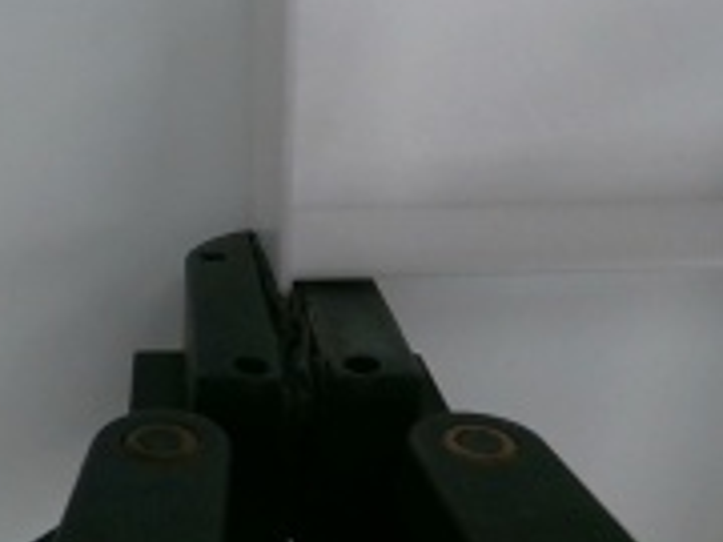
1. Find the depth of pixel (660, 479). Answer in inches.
5.1 in.
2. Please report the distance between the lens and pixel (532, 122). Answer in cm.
11.0 cm.
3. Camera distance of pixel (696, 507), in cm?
13.2 cm.
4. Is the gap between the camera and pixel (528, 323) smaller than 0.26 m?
Yes.
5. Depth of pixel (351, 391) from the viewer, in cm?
7.5 cm.
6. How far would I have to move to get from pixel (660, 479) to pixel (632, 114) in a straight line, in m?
0.051 m.
